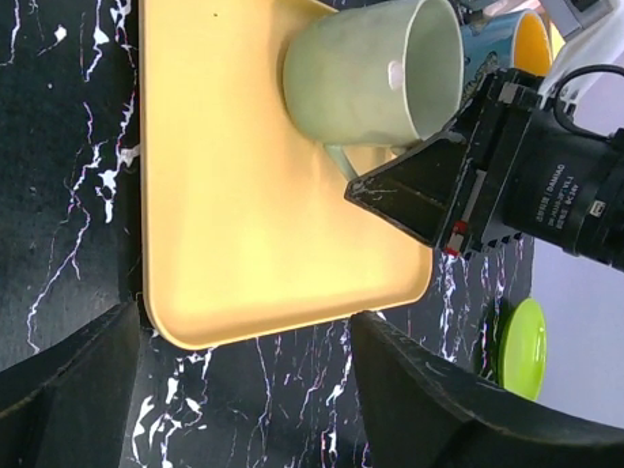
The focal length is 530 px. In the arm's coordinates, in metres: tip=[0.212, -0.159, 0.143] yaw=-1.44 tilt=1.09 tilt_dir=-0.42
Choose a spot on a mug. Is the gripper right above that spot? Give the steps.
Mug: pixel (371, 74)
Spot straight below the gripper: (42, 291)
Offset right in the image ≈ 0.155 m
Offset up in the image ≈ 0.120 m
Image right, in the arm's axes = (cos(yaw), sin(yaw)) = (cos(-1.44), sin(-1.44)) = (0.130, -0.991)
Image up, in the arm's axes = (-sin(yaw), cos(yaw)) = (0.991, 0.130)
Move = offset right × image right + offset up × image up = 0.155 × (0.130, -0.991) + 0.120 × (0.991, 0.130) = (0.139, -0.138) m
Target = tip + move = (0.212, -0.159) + (0.139, -0.138) = (0.351, -0.297) m
Distance to move = √(0.139² + (-0.138)²) = 0.196 m
Lined up (within 0.02 m)? 0.196 ≥ 0.02, so no
